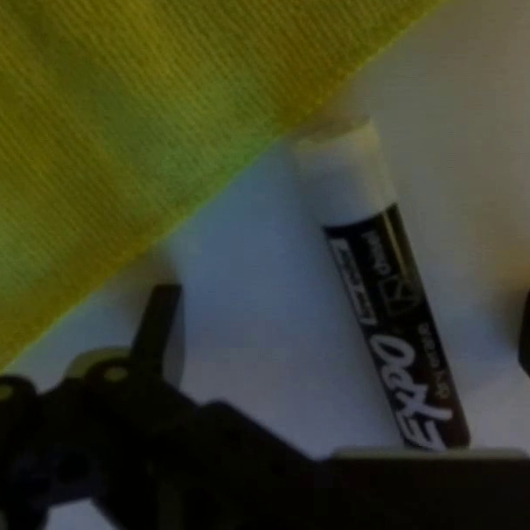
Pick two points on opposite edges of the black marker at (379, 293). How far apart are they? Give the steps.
Physical size ≈ 1.6 cm
Endpoints: (349, 303), (421, 280)
Size in the image = √((421 − 349)² + (303 − 280)²) = 76 px
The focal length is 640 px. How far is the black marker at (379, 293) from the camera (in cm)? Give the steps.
Depth = focal length × physical size / size in the image = 640 × 1.6 / 76 = 13.5 cm
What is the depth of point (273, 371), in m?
0.16
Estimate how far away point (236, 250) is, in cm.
15.3
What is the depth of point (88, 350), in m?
0.16
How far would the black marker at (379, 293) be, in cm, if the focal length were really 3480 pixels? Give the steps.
Depth = focal length × physical size / size in the image = 3480 × 1.6 / 76 = 73.3 cm
